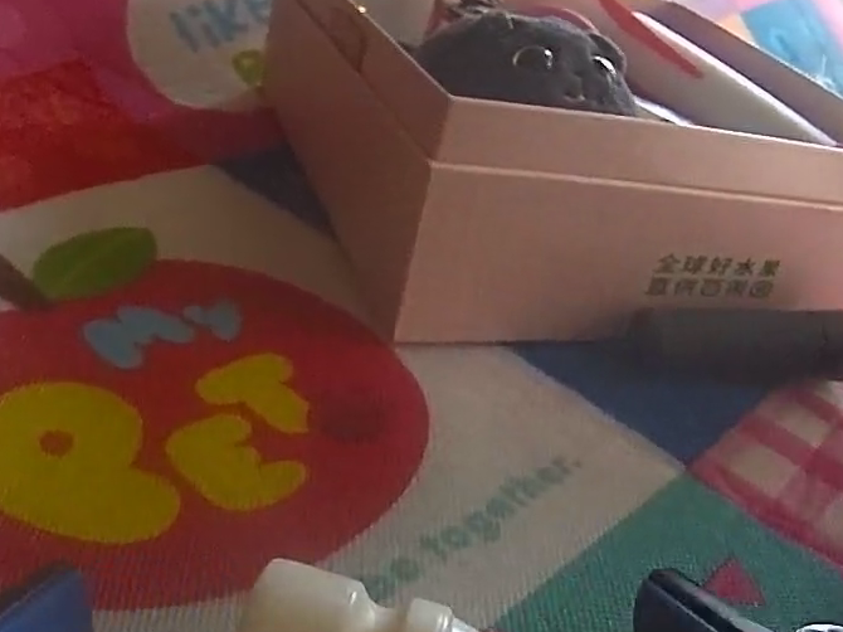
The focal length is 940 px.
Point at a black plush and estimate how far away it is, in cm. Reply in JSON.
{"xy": [477, 57], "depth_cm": 23.7}
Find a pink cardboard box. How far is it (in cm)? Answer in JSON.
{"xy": [483, 222], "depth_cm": 23.3}
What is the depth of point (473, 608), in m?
0.175
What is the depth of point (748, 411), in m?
0.249
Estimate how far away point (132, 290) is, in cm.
25.1
